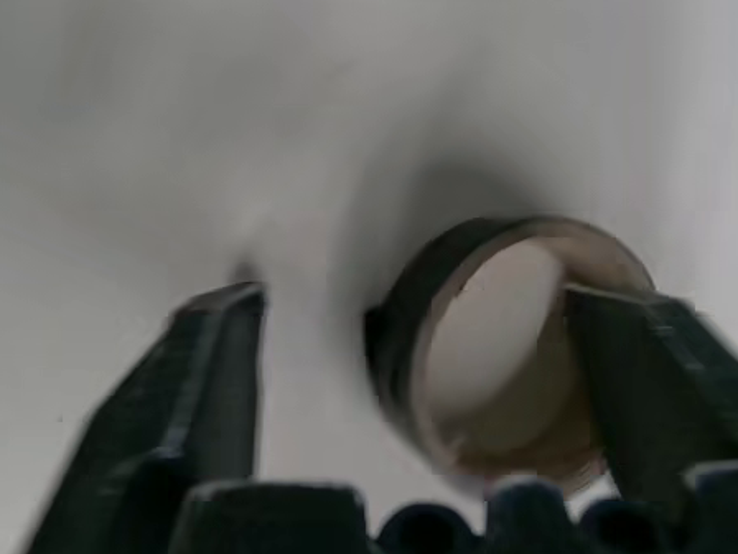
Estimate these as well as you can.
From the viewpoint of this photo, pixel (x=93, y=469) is 6.2 centimeters away.
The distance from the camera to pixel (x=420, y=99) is 10.8 centimeters.
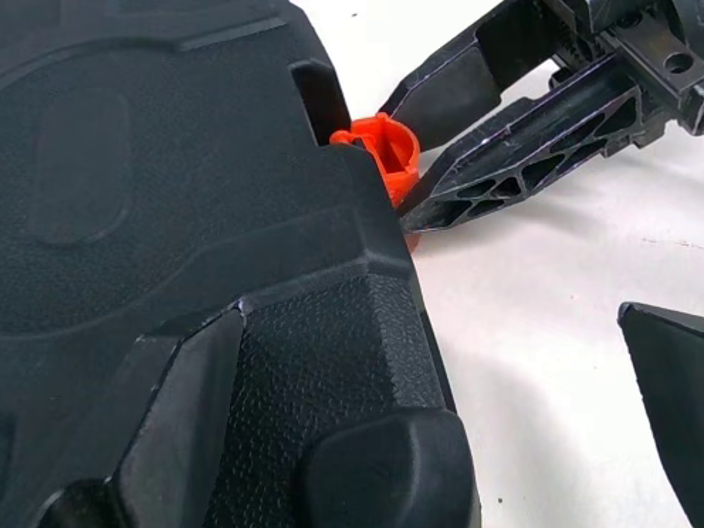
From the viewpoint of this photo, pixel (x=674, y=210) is 17.4 centimeters away.
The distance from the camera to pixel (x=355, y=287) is 10.9 centimeters.
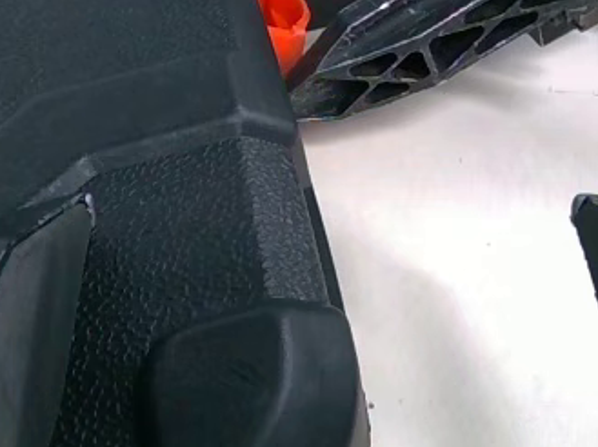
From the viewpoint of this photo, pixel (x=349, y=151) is 17.1 centimeters away.
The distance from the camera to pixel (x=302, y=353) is 8.9 centimeters.
